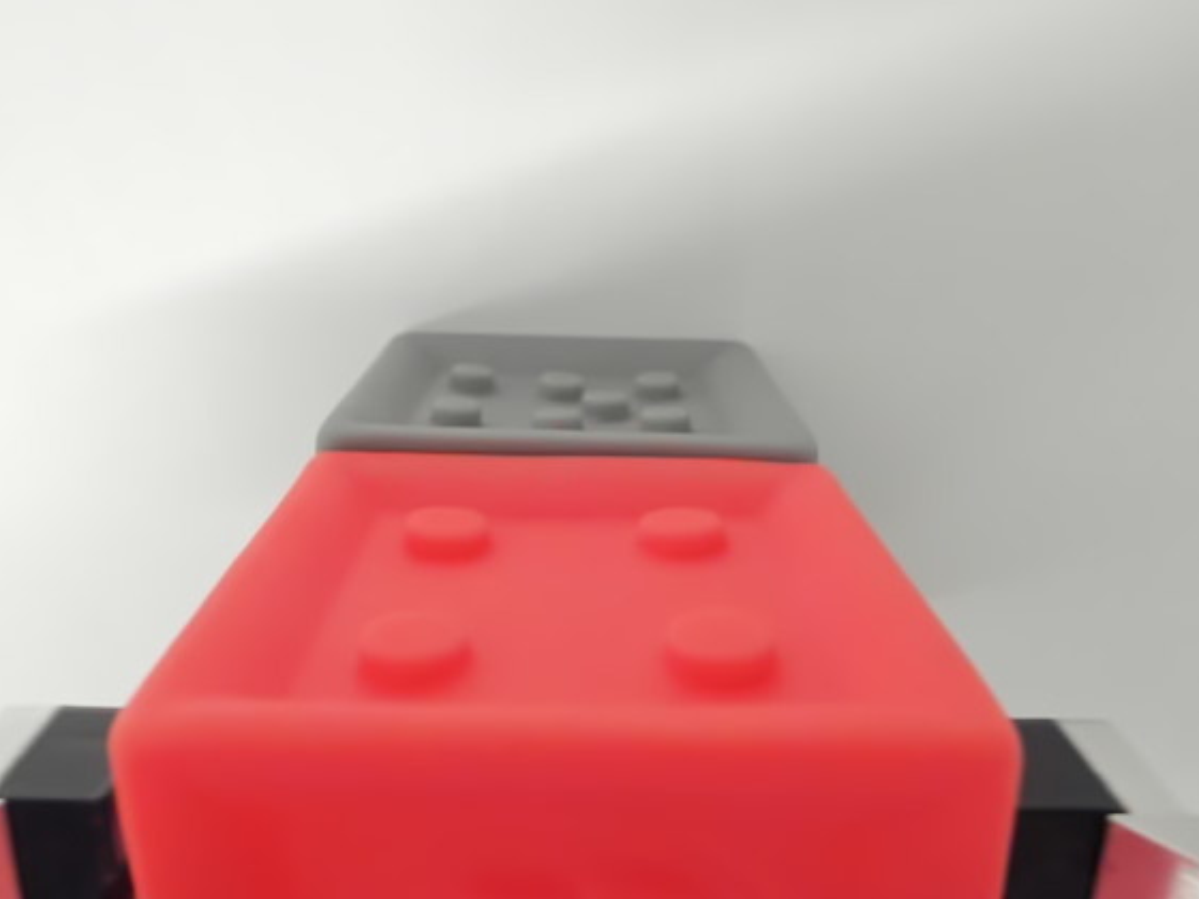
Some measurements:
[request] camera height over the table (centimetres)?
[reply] 16.4
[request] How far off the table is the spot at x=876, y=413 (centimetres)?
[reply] 0.0
